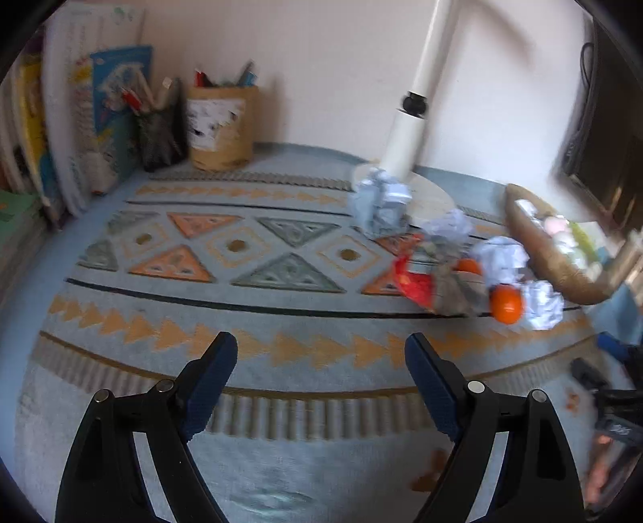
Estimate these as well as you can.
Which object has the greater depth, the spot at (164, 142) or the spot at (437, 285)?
I'd go with the spot at (164, 142).
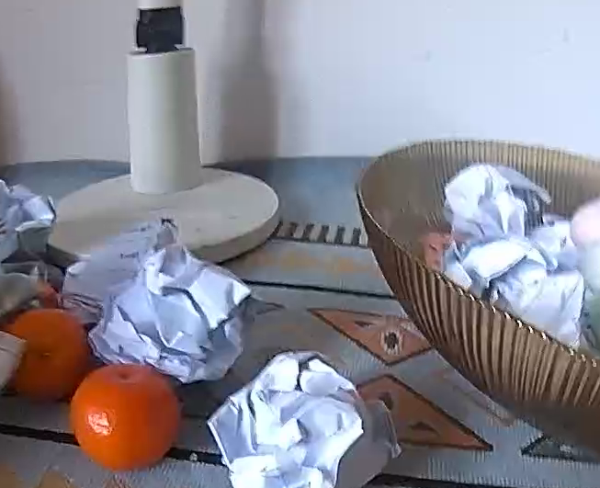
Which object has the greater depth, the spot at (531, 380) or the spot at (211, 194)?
I'd go with the spot at (211, 194).
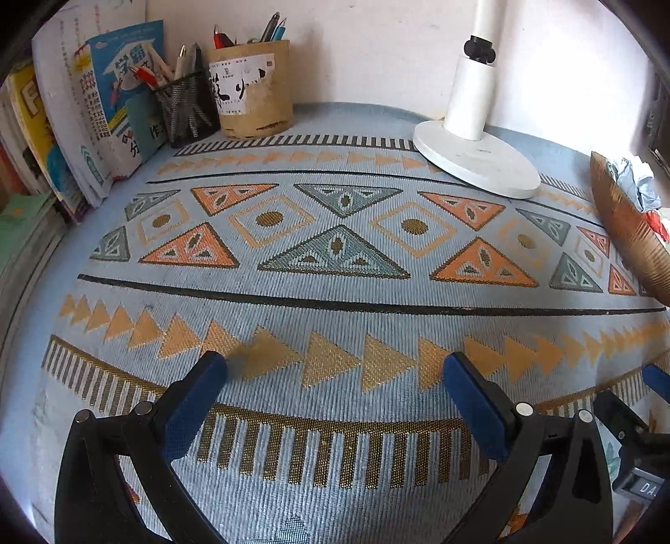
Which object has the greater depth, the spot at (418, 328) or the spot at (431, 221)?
I'd go with the spot at (431, 221).
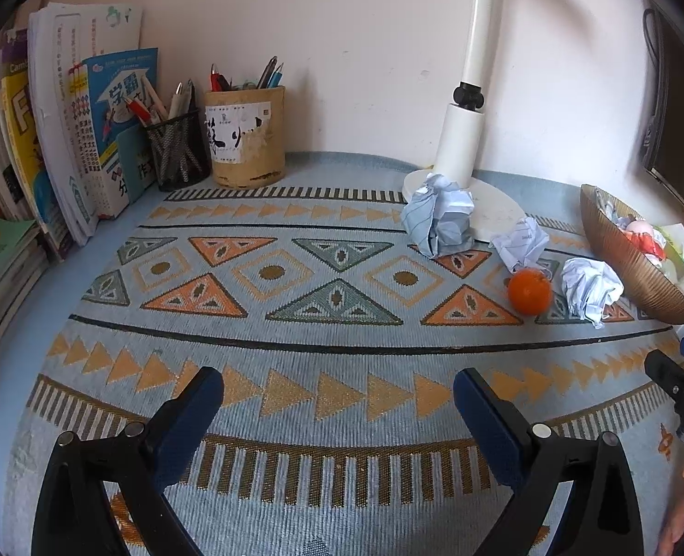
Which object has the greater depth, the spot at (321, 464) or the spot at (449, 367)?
I'd go with the spot at (449, 367).
